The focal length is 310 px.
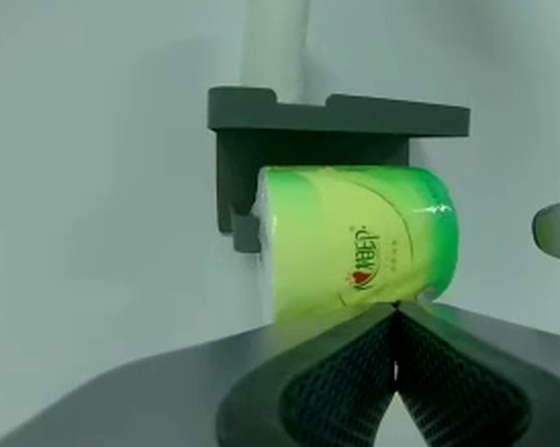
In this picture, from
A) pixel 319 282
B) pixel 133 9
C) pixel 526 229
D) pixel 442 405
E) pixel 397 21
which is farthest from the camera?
pixel 526 229

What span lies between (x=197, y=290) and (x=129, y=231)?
2.63 inches

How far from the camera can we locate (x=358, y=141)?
251 millimetres

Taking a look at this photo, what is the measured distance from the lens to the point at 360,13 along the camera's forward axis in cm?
22.2

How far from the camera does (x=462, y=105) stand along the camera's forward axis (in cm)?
25.7

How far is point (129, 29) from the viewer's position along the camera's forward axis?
20.6 cm

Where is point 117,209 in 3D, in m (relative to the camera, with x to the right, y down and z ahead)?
(-0.120, -0.007, 0.238)

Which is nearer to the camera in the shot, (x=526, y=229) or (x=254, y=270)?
(x=254, y=270)

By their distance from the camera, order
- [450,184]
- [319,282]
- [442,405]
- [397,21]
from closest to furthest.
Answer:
[442,405], [319,282], [397,21], [450,184]

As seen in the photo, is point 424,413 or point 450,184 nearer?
point 424,413

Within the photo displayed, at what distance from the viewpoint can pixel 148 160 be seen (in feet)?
0.763

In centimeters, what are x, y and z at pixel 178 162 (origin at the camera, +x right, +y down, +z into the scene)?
(-7.6, -4.2, 23.6)

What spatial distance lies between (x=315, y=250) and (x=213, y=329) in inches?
6.51

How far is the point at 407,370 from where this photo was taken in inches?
4.03

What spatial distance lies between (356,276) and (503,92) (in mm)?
290

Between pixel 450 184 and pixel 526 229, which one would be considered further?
pixel 526 229

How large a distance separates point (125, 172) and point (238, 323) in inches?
5.70

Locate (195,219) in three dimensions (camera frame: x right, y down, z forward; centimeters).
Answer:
(-6.4, -0.2, 24.8)

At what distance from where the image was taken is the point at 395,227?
0.147 m

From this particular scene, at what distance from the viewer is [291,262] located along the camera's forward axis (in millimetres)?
142

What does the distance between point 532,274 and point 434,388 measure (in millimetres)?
377

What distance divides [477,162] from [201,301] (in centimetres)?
29.3

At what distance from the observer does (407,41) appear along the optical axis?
0.233 meters
